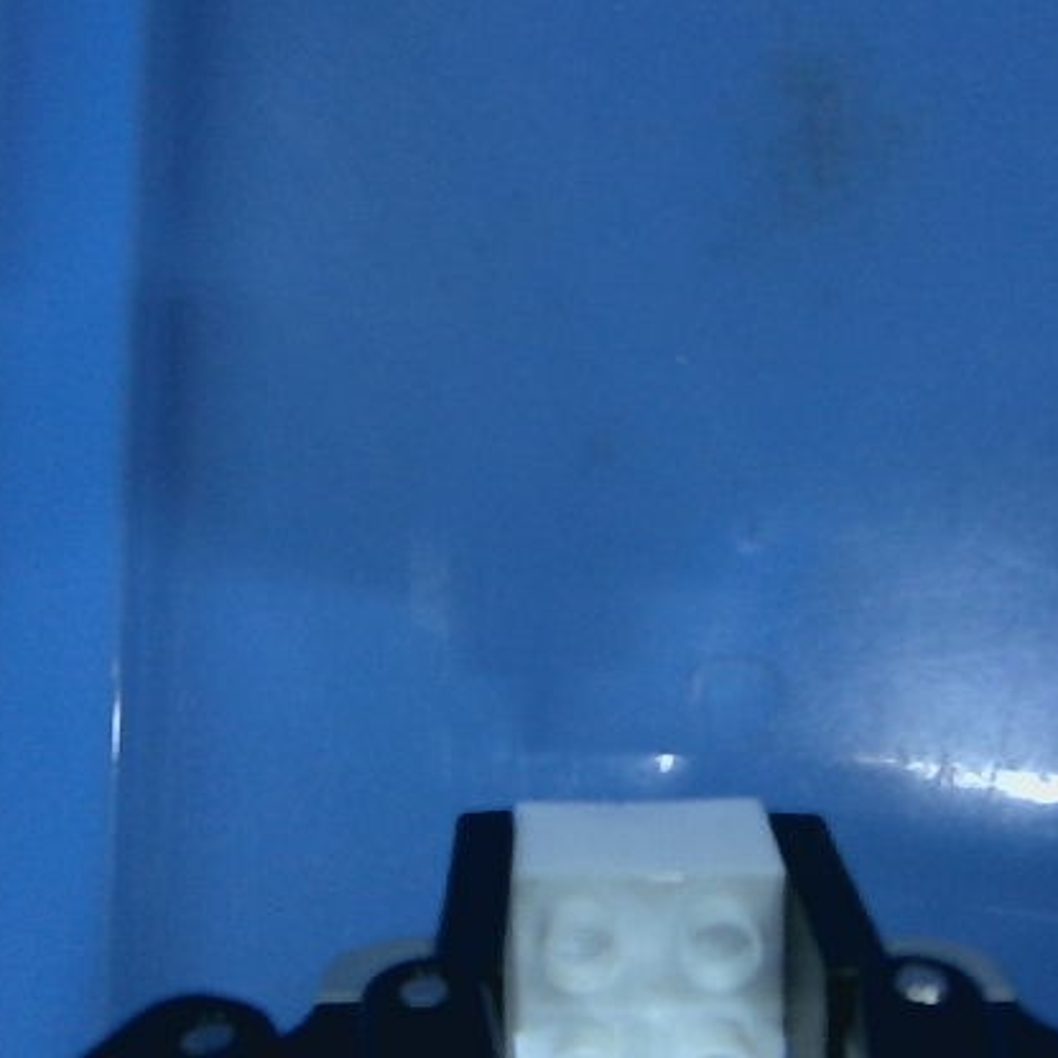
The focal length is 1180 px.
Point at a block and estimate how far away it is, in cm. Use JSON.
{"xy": [646, 906], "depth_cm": 13.1}
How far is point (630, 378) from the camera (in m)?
0.195
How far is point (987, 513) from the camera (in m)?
0.196
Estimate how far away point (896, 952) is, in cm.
11.9
